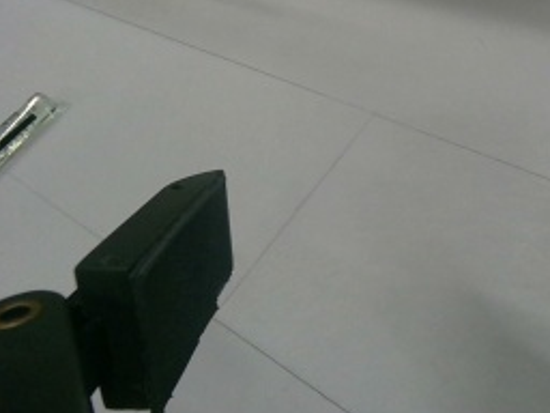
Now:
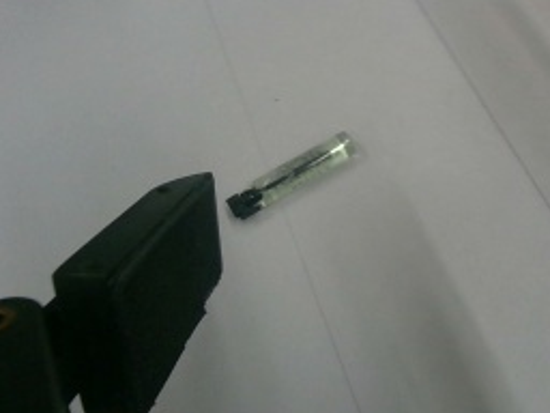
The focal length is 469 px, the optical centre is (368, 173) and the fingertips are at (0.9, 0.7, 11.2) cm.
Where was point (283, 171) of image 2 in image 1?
out of view
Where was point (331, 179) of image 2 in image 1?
[43, 132]
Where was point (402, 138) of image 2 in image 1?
[95, 80]
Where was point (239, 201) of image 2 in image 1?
out of view
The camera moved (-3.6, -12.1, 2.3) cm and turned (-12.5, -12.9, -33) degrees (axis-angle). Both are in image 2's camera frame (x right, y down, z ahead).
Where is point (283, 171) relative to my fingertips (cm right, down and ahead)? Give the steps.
Same point in image 1: out of view, so can't triangulate
Depth ≈ 17.8 cm
Right of the camera = (x − centre x) × depth ÷ focal length = (283 − 368) × 17.8 ÷ 469 = -3.2 cm
Down from the camera = (y − centre y) × depth ÷ focal length = (171 − 173) × 17.8 ÷ 469 = -0.1 cm
Offset = (right, down, depth) − fingertips = (-3.2, -0.1, 17.8) − (0.9, 0.7, 11.2) = (-4.1, -0.8, 6.6) cm
Would the fingertips close on that exact spot? no
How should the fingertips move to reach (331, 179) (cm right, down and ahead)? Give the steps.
Same point in image 1: (43, 132)
Lens distortion: small
Without the rotation = (43, 132) rotated by (12.5, 12.9, 33) degrees = (254, -99)
Parallax in y = -99 − 179 = -278 px
Pixels from centre = -99 − 173 = -272 px
Depth = (focal length × move down − pixels from centre × move ahead) ÷ parallax = (469 × (-12.1) − (-272) × 2.3) ÷ (-278) = (-5674.9 − (-625.6)) ÷ (-278) = -5049.3 ÷ (-278) = 18.2 cm
Right of the camera = (x − centre x) × depth ÷ focal length = (331 − 368) × 18.2 ÷ 469 = -1.4 cm
Down from the camera = (y − centre y) × depth ÷ focal length = (179 − 173) × 18.2 ÷ 469 = 0.2 cm
Offset = (right, down, depth) − fingertips = (-1.4, 0.2, 18.2) − (0.9, 0.7, 11.2) = (-2.3, -0.5, 7.0) cm
Would the fingertips close on that exact spot? no
